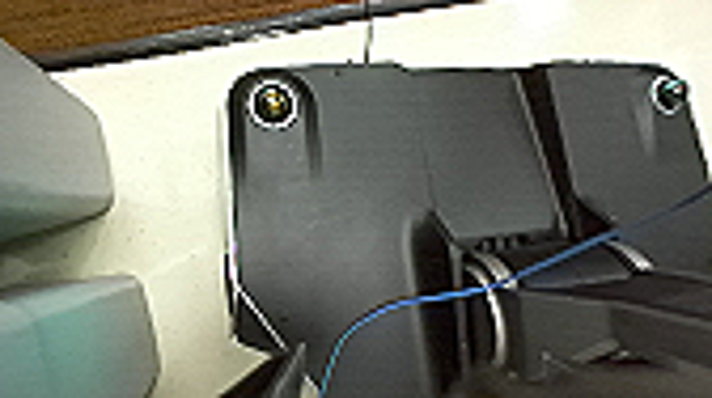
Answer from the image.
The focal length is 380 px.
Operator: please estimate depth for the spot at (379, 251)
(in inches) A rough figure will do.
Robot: 17 in
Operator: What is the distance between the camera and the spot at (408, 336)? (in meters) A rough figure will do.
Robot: 0.41 m
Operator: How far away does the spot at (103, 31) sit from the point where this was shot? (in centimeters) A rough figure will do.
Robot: 69 cm
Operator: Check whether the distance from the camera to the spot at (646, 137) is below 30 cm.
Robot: no
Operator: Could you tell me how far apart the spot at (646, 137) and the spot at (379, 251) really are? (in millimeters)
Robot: 424 mm
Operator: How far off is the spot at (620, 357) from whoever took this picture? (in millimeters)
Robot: 293 mm
